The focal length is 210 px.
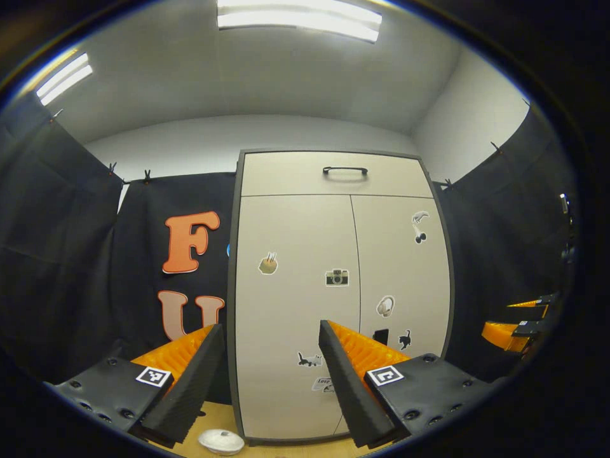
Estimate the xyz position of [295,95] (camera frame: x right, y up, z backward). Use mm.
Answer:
(-21, 1684, -1817)

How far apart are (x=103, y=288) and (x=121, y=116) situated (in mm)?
2659

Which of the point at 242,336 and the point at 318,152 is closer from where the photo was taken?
the point at 242,336

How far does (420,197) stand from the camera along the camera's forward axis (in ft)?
1.620

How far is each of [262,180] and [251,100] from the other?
214.5 centimetres

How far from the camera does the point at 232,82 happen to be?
152.5 cm

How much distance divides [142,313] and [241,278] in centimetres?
67.2

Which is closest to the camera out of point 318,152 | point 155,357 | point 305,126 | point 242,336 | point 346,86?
point 155,357

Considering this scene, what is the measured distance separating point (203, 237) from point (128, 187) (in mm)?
604

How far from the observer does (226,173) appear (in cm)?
93.9

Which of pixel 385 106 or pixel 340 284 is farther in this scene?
pixel 385 106

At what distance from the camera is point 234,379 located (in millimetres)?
287

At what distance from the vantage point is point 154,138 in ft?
5.827

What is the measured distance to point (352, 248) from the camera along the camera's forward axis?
0.415 metres

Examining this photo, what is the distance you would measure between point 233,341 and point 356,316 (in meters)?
0.248

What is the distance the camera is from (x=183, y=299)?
66.7 cm

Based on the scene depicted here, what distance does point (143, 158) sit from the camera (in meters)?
1.689

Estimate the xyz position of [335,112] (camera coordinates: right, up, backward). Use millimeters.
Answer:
(432, 1581, -2068)

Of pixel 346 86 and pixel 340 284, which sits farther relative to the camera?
pixel 346 86

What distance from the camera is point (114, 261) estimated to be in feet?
1.860

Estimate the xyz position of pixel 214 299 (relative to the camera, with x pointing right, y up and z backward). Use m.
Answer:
(-0.346, -0.320, -0.695)

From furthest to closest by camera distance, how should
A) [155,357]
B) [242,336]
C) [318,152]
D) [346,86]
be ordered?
1. [346,86]
2. [318,152]
3. [242,336]
4. [155,357]

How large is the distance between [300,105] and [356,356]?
255.6cm
